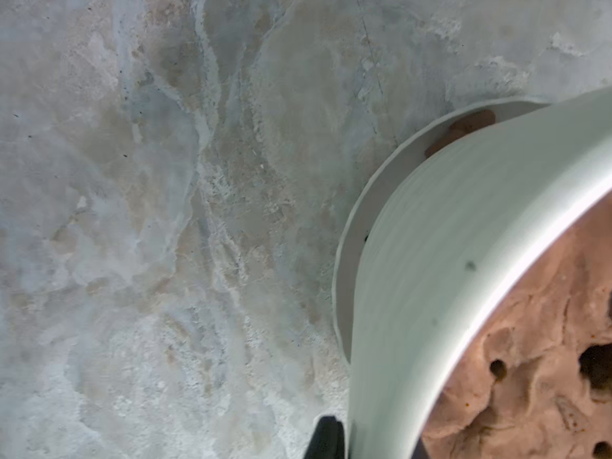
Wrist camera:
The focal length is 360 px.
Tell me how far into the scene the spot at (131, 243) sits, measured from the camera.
about 0.250m
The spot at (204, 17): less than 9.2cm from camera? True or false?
false
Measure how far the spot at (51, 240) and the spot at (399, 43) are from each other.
about 0.247m
